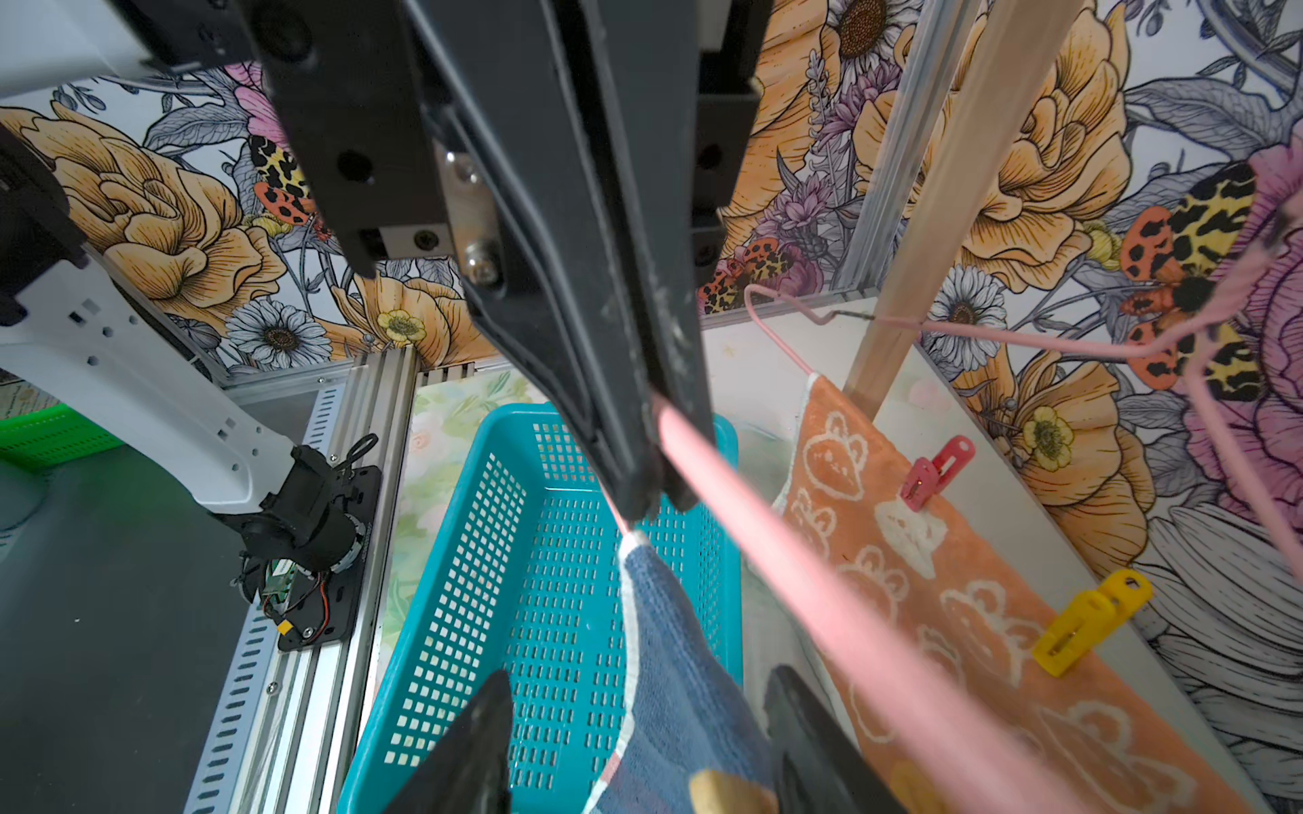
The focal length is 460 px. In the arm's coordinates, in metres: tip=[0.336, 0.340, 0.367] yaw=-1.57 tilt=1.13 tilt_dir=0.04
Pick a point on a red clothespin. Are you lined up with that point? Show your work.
Red clothespin: at (930, 476)
Going straight down, the gripper lands at: (670, 777)
Offset right in the picture ≈ 0.140 m
Offset up in the picture ≈ 0.109 m
Picture right, in the arm's axes = (cos(yaw), sin(yaw)) = (cos(-1.57), sin(-1.57)) = (0.001, -1.000)
Picture up, in the arm's axes = (-sin(yaw), cos(yaw)) = (1.000, 0.001)
Move = offset right · picture right + offset up · picture up = 0.140 · (0.001, -1.000) + 0.109 · (1.000, 0.001) = (0.109, -0.140) m
Target = tip + move = (0.336, 0.340) + (0.109, -0.140) = (0.445, 0.200) m
Distance to move = √(0.109² + (-0.140)²) = 0.177 m
Lined up (within 0.02 m)? 0.177 ≥ 0.02, so no
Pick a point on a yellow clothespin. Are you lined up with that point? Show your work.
Yellow clothespin: at (1106, 606)
Going straight down, the gripper lands at: (670, 777)
Offset right in the picture ≈ 0.174 m
Offset up in the picture ≈ 0.042 m
Picture right, in the arm's axes = (cos(yaw), sin(yaw)) = (cos(-1.57), sin(-1.57)) = (0.001, -1.000)
Picture up, in the arm's axes = (-sin(yaw), cos(yaw)) = (1.000, 0.001)
Move = offset right · picture right + offset up · picture up = 0.174 · (0.001, -1.000) + 0.042 · (1.000, 0.001) = (0.042, -0.174) m
Target = tip + move = (0.336, 0.340) + (0.042, -0.174) = (0.378, 0.166) m
Distance to move = √(0.042² + (-0.174)²) = 0.179 m
Lined up (within 0.02 m)? 0.179 ≥ 0.02, so no
